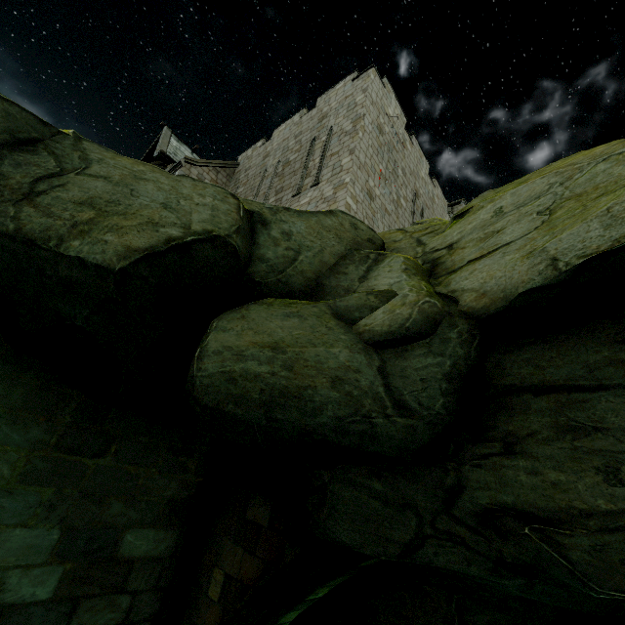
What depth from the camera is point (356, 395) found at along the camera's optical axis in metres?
3.66

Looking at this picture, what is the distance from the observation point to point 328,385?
3.66 metres

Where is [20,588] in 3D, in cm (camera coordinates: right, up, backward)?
(-385, -365, -413)

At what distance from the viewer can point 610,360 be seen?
3.14m

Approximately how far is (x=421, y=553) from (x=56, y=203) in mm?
5783

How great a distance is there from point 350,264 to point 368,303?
104 centimetres

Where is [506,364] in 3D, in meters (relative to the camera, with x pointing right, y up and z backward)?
(2.29, -0.62, -3.69)

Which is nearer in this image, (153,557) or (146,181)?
(146,181)

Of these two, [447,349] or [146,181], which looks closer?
[447,349]

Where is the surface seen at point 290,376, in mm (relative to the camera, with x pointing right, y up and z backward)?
(-254, -741, -3619)

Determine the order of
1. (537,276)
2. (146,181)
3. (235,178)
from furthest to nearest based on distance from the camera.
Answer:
(235,178), (146,181), (537,276)

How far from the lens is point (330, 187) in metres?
10.9

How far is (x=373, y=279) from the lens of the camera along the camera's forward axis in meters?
4.74

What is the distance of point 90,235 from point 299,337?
2.64 meters

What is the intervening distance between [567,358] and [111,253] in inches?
201

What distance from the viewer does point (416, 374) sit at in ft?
12.3

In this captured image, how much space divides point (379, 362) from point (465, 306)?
125 centimetres

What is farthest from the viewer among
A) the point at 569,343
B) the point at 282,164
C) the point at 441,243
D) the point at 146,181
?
the point at 282,164

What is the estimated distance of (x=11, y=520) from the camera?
4.15m

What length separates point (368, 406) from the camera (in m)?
3.61

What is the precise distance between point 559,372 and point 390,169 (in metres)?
12.2

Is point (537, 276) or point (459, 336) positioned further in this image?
point (459, 336)

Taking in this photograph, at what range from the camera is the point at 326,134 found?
43.8 ft
